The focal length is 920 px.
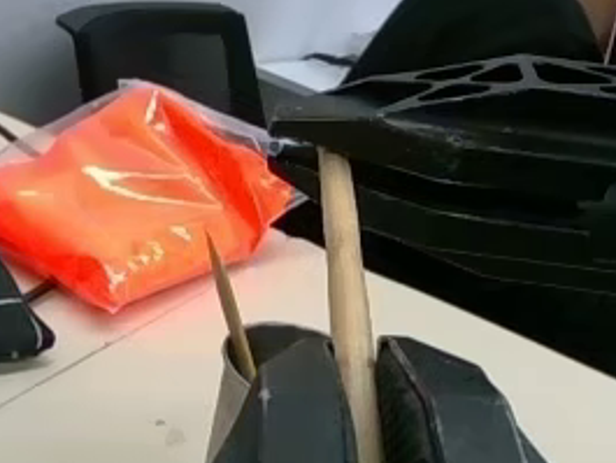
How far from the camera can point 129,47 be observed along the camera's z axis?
1.029 metres

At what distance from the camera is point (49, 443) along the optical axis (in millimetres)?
371

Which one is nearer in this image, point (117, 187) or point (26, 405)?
point (26, 405)

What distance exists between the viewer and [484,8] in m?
0.837

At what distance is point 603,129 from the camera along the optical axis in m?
0.139

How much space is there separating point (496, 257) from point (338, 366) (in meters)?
0.057

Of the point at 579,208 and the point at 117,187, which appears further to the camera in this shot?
the point at 117,187

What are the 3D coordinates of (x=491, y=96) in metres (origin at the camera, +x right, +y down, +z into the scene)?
(0.026, -0.019, 0.135)

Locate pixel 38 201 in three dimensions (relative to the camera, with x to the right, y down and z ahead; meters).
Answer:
(-0.154, -0.017, 0.520)

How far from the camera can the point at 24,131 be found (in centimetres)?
74.5

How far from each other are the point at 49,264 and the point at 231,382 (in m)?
0.226

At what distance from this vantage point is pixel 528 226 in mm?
141

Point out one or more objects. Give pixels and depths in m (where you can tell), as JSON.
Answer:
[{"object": "spare stick", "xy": [221, 285]}, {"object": "steel cup", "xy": [233, 396]}, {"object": "thin pale wooden skewer", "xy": [342, 289], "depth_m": 0.110}]

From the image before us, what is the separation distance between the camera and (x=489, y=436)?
7.3cm

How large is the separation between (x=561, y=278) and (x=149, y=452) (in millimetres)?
277

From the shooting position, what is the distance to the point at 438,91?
14.0cm

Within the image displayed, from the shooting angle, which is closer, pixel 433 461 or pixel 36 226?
pixel 433 461
